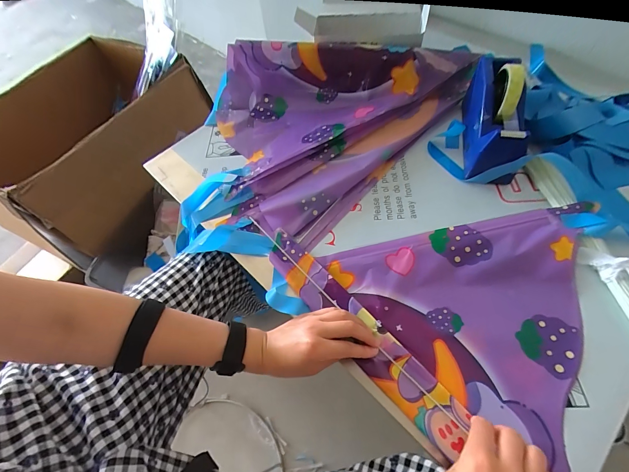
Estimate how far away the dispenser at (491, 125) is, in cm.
49.1
